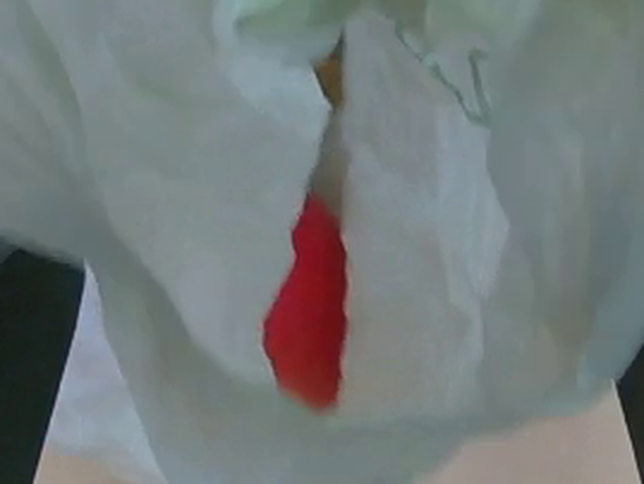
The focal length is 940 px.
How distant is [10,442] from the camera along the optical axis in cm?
12.9

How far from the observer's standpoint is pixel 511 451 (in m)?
0.319

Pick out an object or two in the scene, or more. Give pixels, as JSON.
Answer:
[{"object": "red fruit", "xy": [307, 303]}]

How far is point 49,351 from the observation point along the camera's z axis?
0.142 m

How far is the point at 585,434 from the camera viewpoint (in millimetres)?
316

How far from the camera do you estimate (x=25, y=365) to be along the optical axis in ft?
0.434

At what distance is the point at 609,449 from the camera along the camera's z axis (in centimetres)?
31.3

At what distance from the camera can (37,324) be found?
0.137 m

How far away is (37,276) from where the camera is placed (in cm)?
13.6
